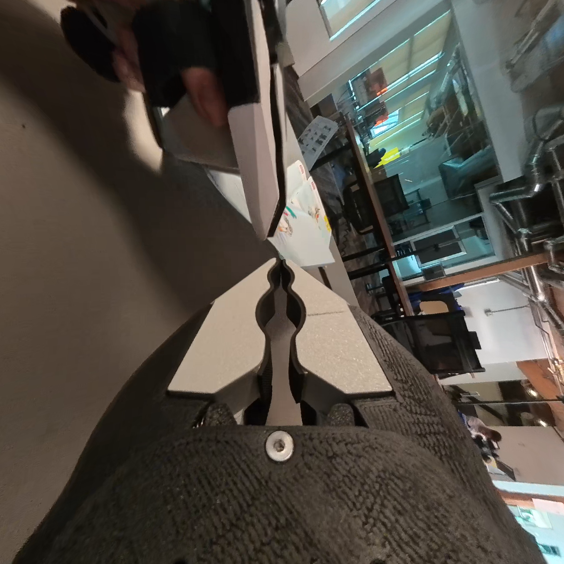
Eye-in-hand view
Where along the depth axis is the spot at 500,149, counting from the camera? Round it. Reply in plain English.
The spot at 500,149 is at a depth of 364cm.
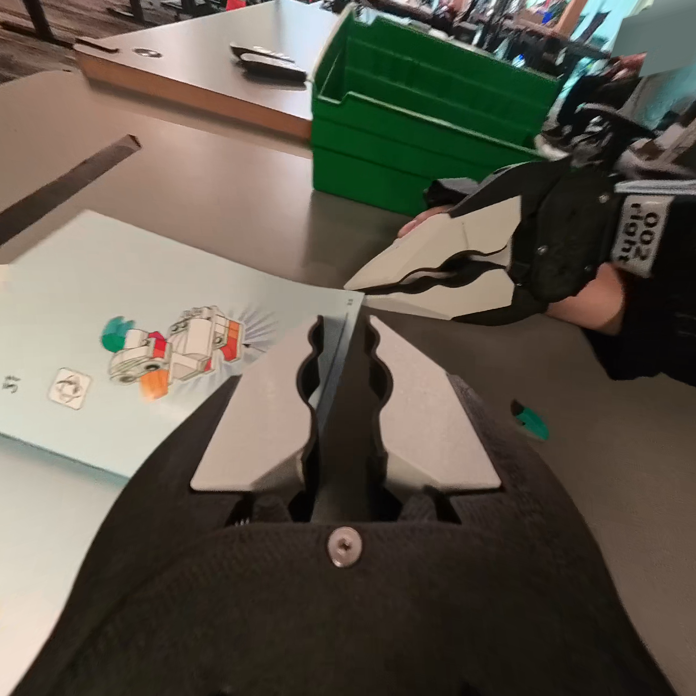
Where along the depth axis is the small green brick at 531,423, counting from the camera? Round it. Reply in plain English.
The small green brick at 531,423 is at a depth of 20cm.
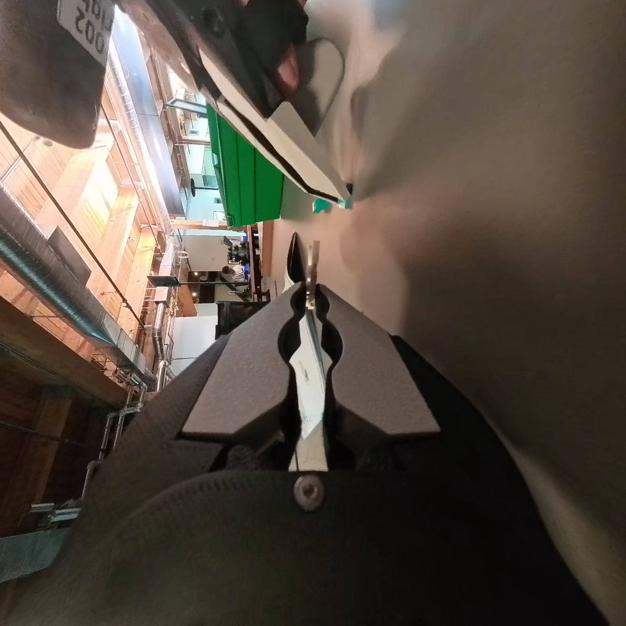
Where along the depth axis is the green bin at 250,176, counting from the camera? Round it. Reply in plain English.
The green bin at 250,176 is at a depth of 43cm.
